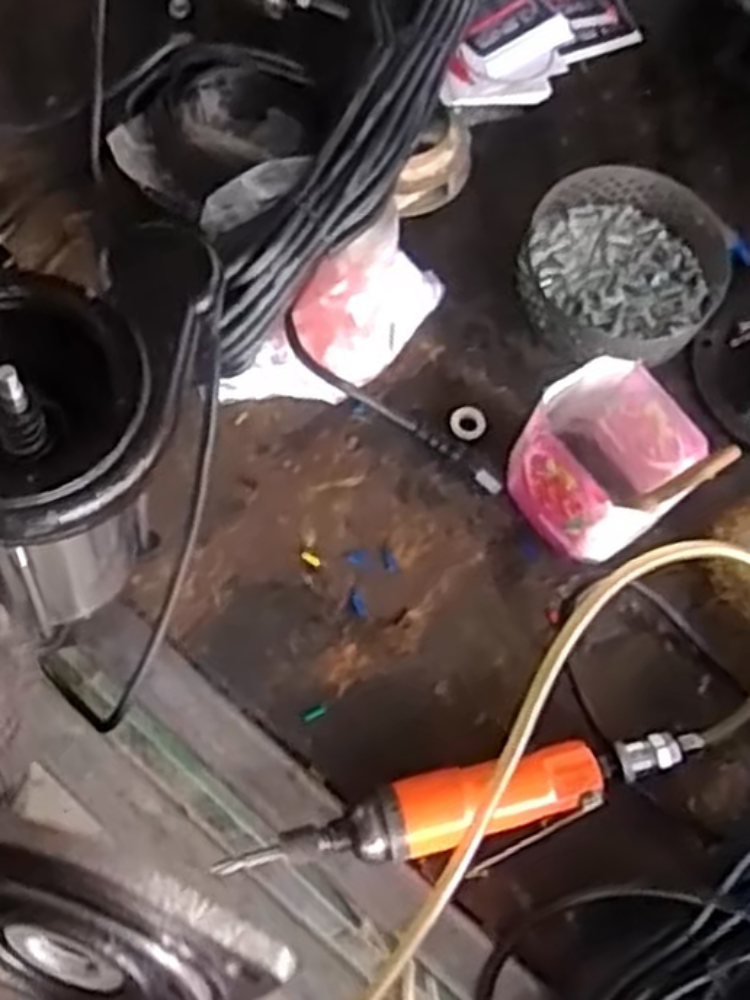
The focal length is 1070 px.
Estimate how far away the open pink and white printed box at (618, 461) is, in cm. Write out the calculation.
Edge pixels: (528, 523), (672, 397)
Actual span across the view: about 11.6 cm
Span in the image = sqrt((672 - 528)^2 + (523 - 397)^2) = 191 px
Distance = focal length * actual span / span in the image = 1070 * 11.6 / 191 = 65.0 cm
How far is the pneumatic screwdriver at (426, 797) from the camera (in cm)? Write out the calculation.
Edge pixels: (213, 865), (682, 760)
Actual span across the view: about 27.1 cm
Span in the image = sqrt((682 - 213)^2 + (865 - 760)^2) = 481 px
Distance = focal length * actual span / span in the image = 1070 * 27.1 / 481 = 60.3 cm
